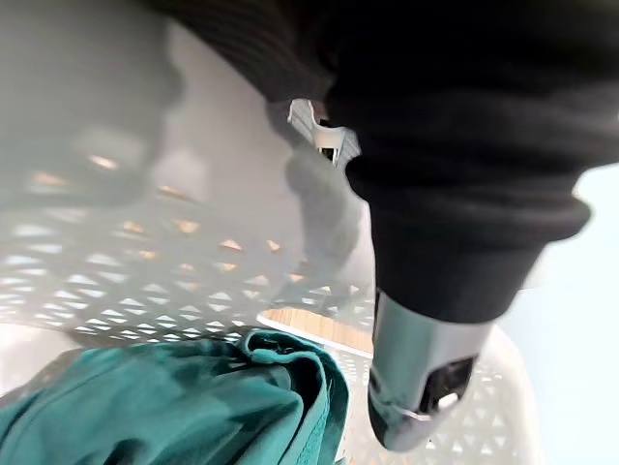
The point at (398, 295) closer than 3 cm to the lens?
Answer:
No.
Given the point at (163, 18) and the point at (354, 247), return the one farther from the camera. Answer in a sentence.
Answer:
Of the point at (163, 18) and the point at (354, 247), the more remote from the camera is the point at (354, 247).
If you stretched a string from the point at (163, 18) straight to the point at (319, 195), how long would it be? Answer in a sentence.
Answer:
Going straight from the point at (163, 18) to the point at (319, 195) covers 4.8 cm.
Camera distance of the point at (166, 222)? Answer in a sentence.
Answer:
The point at (166, 222) appears at a camera distance of 7.6 cm.
Can you tell if the point at (170, 179) is closer to the camera than the point at (209, 286)?
Answer:
Yes.
how far apart the point at (398, 295) and the point at (354, 247)
Answer in a sentence.
Answer:
The vector from the point at (398, 295) to the point at (354, 247) has a length of 3.5 cm.
Let me check the distance from the point at (170, 179) to the point at (166, 222). Answer in a sentence.
Answer:
The point at (166, 222) lies at a distance from the point at (170, 179) of about 1.5 cm.
Can you tell how far the point at (319, 195) is from the camera? Answer in a sentence.
Answer:
Looking through the camera, the point at (319, 195) is about 8.0 cm away.
